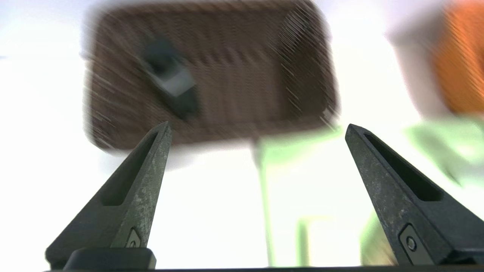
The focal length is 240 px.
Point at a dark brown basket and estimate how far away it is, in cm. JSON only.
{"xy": [251, 44], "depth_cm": 40.3}
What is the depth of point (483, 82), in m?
0.337
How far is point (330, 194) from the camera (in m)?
0.356
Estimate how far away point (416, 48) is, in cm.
44.3
